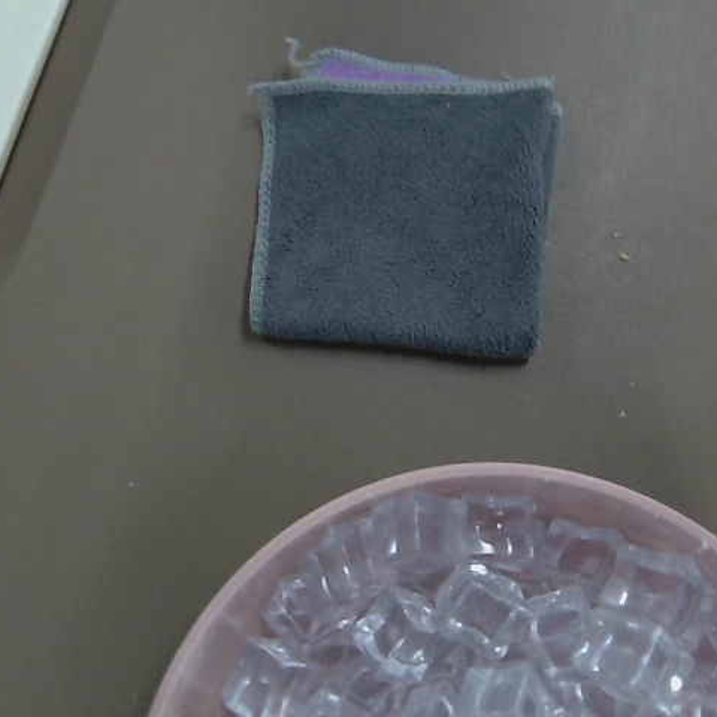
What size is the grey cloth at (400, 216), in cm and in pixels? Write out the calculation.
Real span ≈ 12.2 cm
Edges: (261, 214), (546, 219)
Span in pixels = √((546 − 261)² + (219 − 214)²) = 285 px
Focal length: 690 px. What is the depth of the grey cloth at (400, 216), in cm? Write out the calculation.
Depth = focal length × real span ÷ span in pixels = 690 × 12.2 ÷ 285 = 29.5 cm
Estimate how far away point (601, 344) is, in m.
0.297
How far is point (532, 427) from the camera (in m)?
0.293
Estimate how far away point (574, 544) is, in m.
0.228
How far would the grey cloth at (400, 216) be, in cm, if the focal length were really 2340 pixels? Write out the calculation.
Depth = focal length × real span ÷ span in pixels = 2340 × 12.2 ÷ 285 = 100.2 cm
